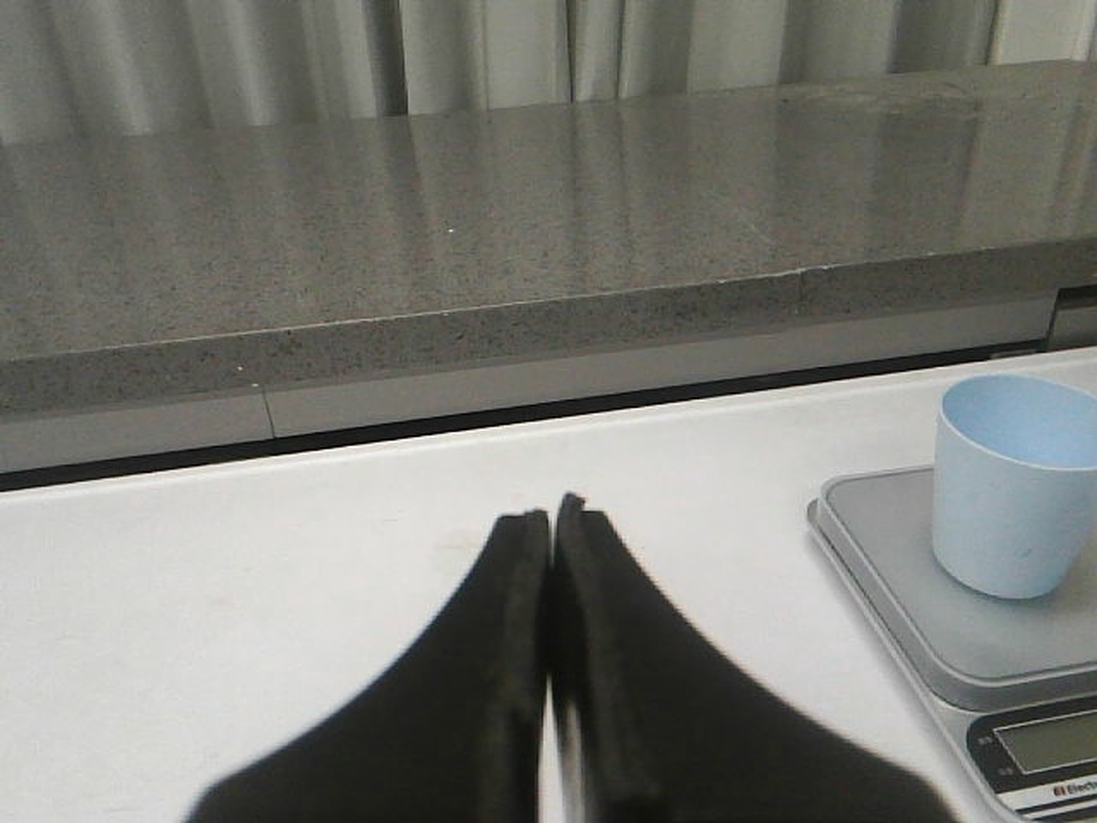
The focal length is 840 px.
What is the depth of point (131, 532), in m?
0.514
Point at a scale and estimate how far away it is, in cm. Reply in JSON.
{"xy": [1003, 669], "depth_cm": 35.8}
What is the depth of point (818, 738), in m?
0.062
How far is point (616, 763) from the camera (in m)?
0.061
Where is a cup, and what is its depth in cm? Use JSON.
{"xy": [1015, 472], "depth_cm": 34.5}
